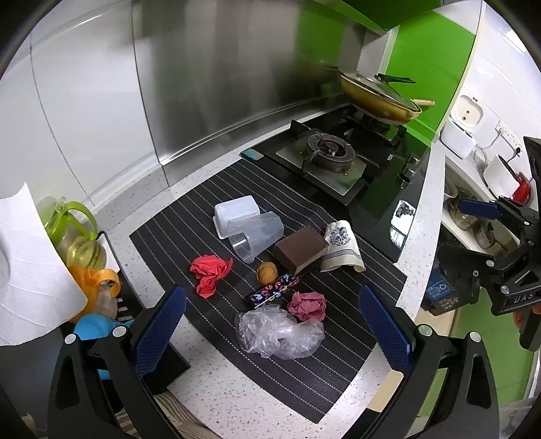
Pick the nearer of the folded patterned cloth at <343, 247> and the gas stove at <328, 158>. The folded patterned cloth
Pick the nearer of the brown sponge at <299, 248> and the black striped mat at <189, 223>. The brown sponge
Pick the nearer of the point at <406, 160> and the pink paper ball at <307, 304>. The pink paper ball at <307, 304>
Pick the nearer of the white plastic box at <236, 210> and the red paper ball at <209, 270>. The red paper ball
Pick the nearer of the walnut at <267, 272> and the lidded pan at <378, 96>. The walnut
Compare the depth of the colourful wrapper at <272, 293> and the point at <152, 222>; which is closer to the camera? The colourful wrapper at <272, 293>
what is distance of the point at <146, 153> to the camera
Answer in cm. 31.2 cm
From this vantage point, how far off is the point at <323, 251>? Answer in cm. 30.5 cm
